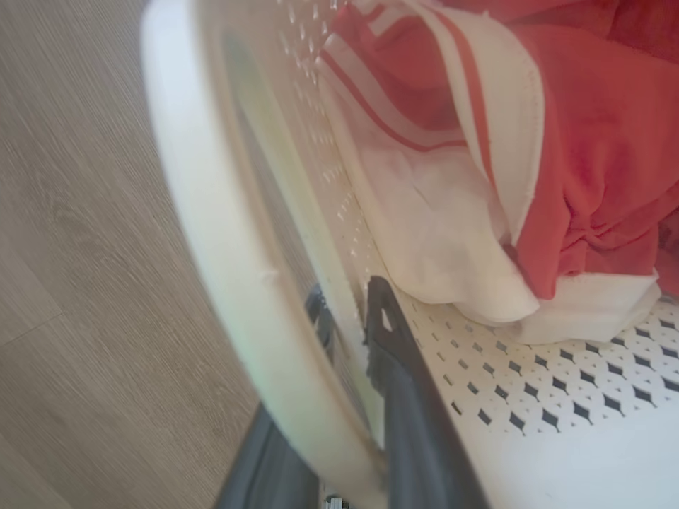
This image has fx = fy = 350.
### Between the point at (479, 225) and the point at (7, 191), what's closest to the camera?
the point at (479, 225)

### Which has the larger depth value, the point at (26, 90) or the point at (496, 283)?
the point at (26, 90)

### Give me the depth of the point at (206, 423). Round it. Don't use digits.
forty-three centimetres

### Straight-line distance, the point at (206, 423) to the point at (479, 225)? Round it. Don't use digits.
forty-three centimetres

### Estimate the camera's range to the point at (202, 377). Round it. Don't use digits.
forty-two centimetres

### Find the distance between the point at (479, 279) and the camera. Round it. Don't use digits.
thirteen centimetres

